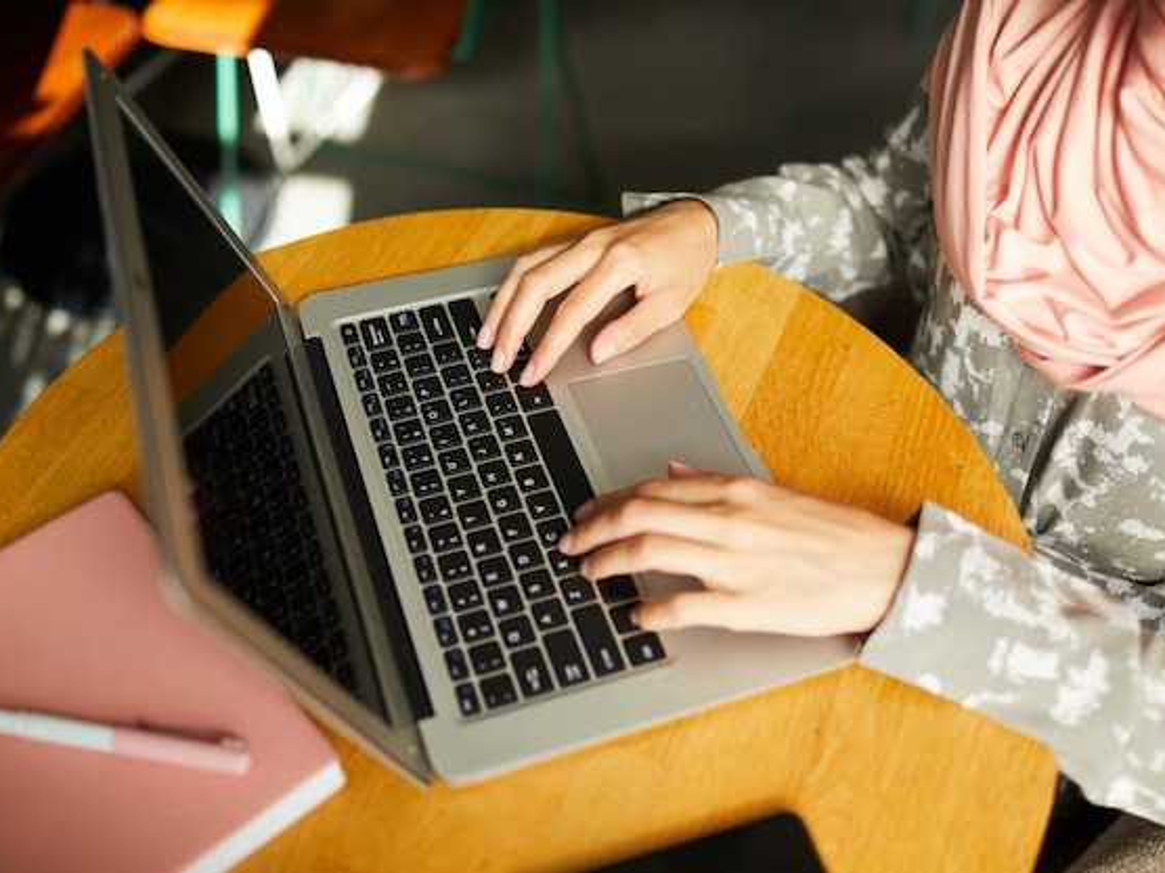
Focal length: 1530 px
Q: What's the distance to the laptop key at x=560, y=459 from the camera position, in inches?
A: 31.1 in.
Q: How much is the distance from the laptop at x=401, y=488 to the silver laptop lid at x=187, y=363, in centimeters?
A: 14.8 cm.
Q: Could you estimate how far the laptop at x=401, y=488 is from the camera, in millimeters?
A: 777 mm.
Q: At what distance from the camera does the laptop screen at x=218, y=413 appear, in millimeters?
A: 693 mm.
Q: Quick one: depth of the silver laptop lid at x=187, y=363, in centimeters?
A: 66.8 cm.
